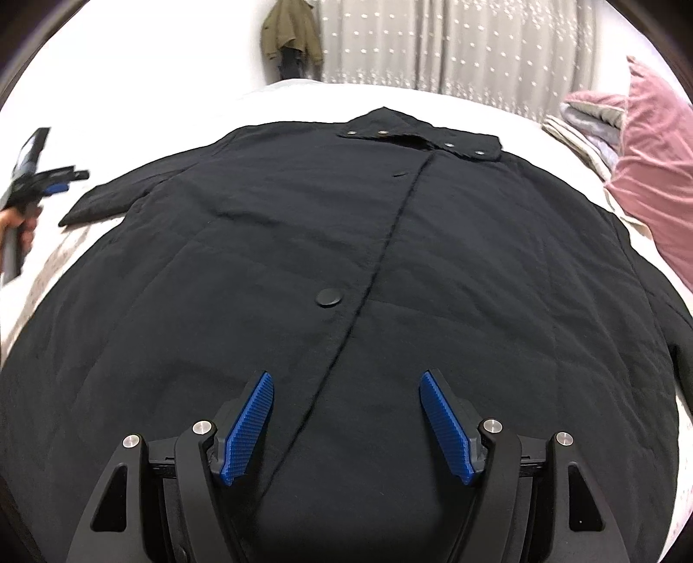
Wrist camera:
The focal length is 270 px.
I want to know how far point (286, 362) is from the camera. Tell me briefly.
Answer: The camera sees point (286, 362) at a depth of 128 mm.
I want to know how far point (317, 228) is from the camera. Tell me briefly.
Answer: The camera sees point (317, 228) at a depth of 180 mm.
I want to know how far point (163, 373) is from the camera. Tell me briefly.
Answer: The camera sees point (163, 373) at a depth of 121 mm.
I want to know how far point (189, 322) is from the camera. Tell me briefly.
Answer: The camera sees point (189, 322) at a depth of 138 mm.
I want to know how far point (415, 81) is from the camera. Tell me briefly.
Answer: The camera sees point (415, 81) at a depth of 1327 mm.
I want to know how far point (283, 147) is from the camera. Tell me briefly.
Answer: The camera sees point (283, 147) at a depth of 277 mm.
